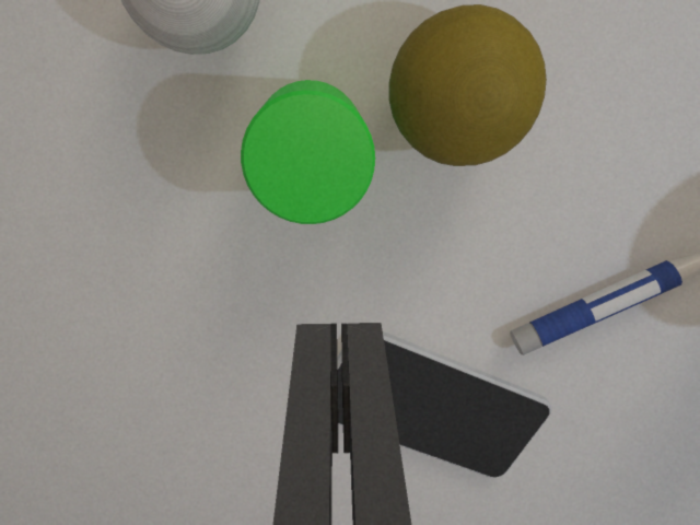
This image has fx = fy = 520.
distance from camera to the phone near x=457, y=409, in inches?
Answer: 12.9 inches
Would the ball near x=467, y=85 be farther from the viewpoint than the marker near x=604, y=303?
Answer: No
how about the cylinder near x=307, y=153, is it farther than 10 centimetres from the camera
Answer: Yes
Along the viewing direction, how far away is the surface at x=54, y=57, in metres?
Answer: 0.244 metres
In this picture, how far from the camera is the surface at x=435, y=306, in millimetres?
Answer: 308 millimetres
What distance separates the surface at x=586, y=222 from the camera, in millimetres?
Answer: 293 millimetres
